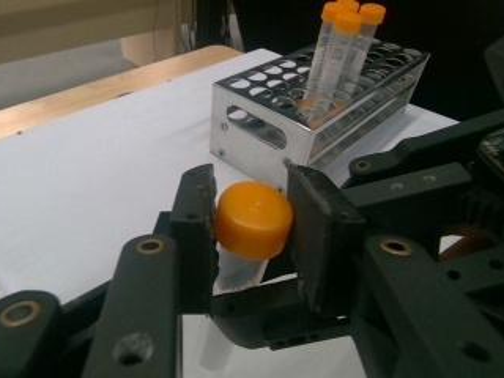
the move from the perforated metal rack @ 295,125 to the orange cap @ 254,210 in camera left/right, up/down, forward/back?
[A] right: 5 centimetres; down: 5 centimetres; back: 15 centimetres
[B] left: 5 centimetres; down: 5 centimetres; back: 15 centimetres
[C] left: 5 centimetres; up: 5 centimetres; back: 15 centimetres
[D] right: 5 centimetres; up: 5 centimetres; back: 15 centimetres
[B]
if the fingers only open to 4 centimetres, is the orange cap @ 254,210 narrow enough for them?
[A] No
[B] Yes
[B]
